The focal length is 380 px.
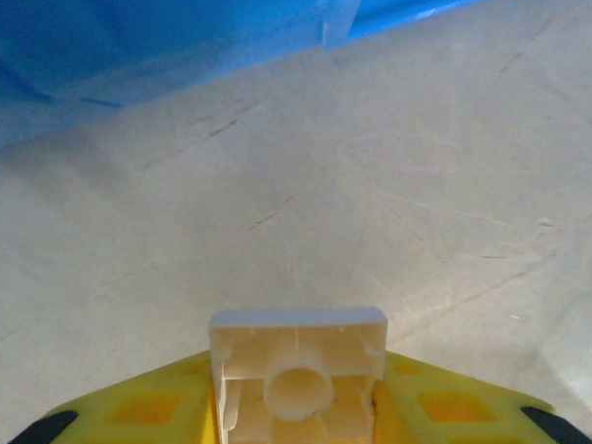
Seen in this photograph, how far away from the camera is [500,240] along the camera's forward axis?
0.112 meters

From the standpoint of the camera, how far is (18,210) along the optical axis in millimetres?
103

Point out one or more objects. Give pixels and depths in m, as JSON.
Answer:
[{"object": "cream brick", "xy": [297, 352], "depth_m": 0.069}]

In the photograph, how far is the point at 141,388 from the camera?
70 mm

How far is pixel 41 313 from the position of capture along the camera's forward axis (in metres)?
0.110

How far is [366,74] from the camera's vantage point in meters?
0.099

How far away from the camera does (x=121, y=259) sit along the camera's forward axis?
108 mm

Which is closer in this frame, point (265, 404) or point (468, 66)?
point (265, 404)

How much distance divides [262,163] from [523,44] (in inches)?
2.95

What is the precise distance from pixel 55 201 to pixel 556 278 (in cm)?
14.7

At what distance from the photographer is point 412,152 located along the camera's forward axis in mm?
105

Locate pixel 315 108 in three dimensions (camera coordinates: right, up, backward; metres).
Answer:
(0.005, 0.030, -0.101)

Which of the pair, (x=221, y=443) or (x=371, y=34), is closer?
(x=221, y=443)

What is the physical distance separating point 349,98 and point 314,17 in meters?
0.022

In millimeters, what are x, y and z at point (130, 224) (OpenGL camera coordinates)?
(-46, -1, -106)

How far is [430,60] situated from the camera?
0.326 ft

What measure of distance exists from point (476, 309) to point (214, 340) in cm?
8.5
